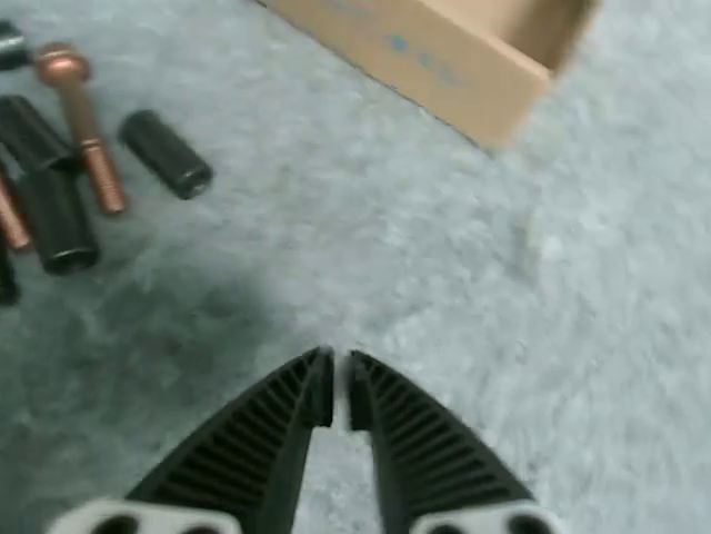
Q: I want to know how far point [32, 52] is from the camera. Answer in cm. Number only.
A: 20.1
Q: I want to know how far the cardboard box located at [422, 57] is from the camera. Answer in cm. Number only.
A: 21.4
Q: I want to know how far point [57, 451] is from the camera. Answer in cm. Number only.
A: 15.7
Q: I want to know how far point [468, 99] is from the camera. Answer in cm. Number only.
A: 22.0
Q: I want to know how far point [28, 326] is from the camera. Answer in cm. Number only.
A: 16.7
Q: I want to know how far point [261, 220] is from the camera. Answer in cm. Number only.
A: 19.7
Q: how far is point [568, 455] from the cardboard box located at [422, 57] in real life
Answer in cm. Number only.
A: 17.1
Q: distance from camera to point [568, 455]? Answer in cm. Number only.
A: 19.1
